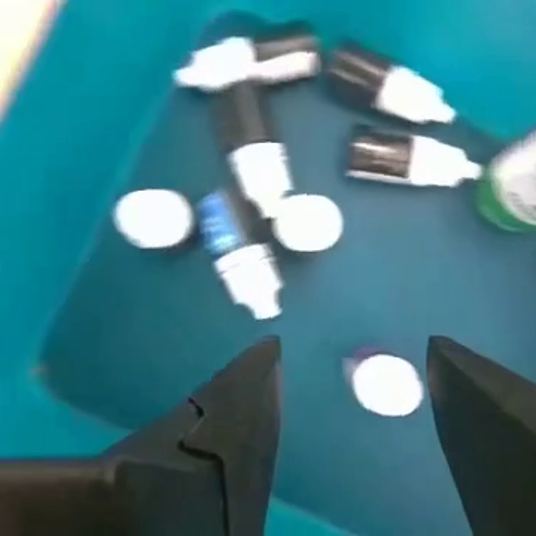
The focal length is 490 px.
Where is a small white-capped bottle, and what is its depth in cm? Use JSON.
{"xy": [393, 157], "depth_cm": 16.9}
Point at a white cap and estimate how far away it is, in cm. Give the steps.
Location: (152, 210)
Edge pixels: (153, 189), (153, 247)
Size in the image = 247 - 189 = 58 px
True size ≈ 1.8 cm
Distance from the camera = focal length × true size / size in the image = 490 × 1.8 / 58 = 15.2 cm
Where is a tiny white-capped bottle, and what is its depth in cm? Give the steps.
Location: (377, 84)
Edge pixels: (329, 62), (453, 119)
Size in the image = √((453 - 329)² + (119 - 62)²) = 136 px
True size ≈ 5.0 cm
Distance from the camera = focal length × true size / size in the image = 490 × 5.0 / 136 = 18.0 cm
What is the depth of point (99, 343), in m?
0.179
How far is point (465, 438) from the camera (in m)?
0.086
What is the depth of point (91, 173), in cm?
16.3
